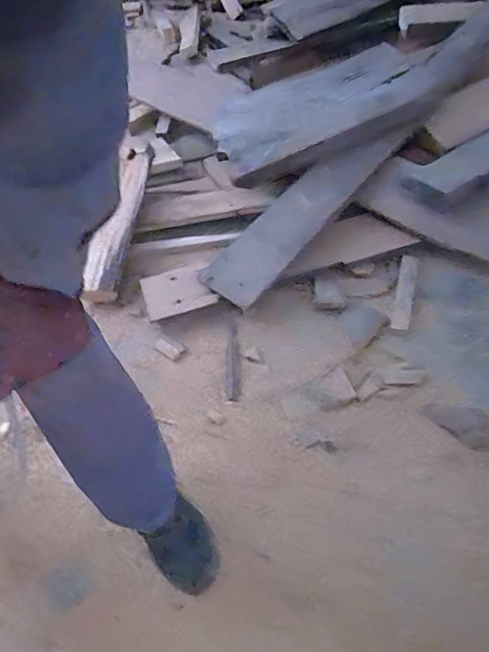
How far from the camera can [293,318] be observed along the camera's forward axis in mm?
1174

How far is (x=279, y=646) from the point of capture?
0.811 meters

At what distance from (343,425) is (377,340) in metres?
0.245

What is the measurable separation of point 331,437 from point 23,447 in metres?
0.650

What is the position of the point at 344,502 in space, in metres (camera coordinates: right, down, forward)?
(0.189, 0.334, 0.915)

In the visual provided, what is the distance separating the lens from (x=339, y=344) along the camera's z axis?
1.126 metres

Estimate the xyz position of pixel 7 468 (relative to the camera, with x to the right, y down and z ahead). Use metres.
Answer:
(-0.498, 0.300, 1.014)

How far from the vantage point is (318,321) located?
1.157 m

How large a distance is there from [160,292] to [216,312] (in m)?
0.165

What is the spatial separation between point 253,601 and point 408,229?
0.910 metres

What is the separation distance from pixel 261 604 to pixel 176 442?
338 millimetres

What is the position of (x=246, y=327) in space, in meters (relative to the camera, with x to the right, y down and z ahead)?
(0.004, 0.003, 1.153)

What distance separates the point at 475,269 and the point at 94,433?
0.917m

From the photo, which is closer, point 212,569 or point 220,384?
point 212,569

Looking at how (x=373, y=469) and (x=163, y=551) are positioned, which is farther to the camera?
(x=373, y=469)

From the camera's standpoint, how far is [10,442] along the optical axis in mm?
1037

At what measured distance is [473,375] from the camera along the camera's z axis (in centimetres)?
109.6

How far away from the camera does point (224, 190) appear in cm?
140.5

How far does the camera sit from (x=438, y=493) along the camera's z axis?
899 millimetres

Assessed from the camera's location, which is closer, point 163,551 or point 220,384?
point 163,551

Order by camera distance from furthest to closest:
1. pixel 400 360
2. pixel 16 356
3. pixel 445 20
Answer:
pixel 445 20 → pixel 400 360 → pixel 16 356

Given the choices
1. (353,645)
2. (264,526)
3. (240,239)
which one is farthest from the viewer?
(240,239)

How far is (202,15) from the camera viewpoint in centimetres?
222.0
